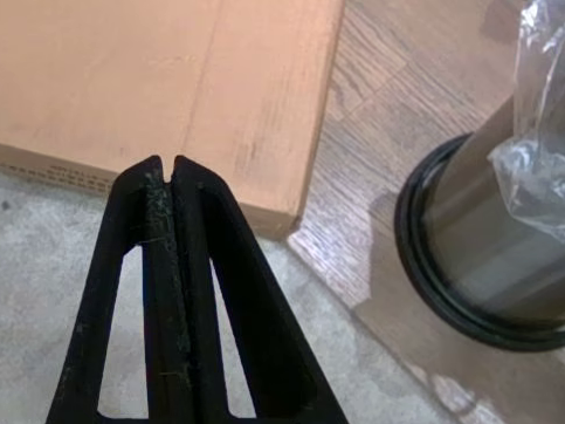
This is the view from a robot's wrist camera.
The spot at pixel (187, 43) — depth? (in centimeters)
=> about 79 cm
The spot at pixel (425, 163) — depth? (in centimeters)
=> about 84 cm
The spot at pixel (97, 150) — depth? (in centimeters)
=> about 72 cm
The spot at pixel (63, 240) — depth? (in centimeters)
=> about 76 cm
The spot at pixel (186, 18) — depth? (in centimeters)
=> about 80 cm
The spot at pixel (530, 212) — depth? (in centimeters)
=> about 55 cm
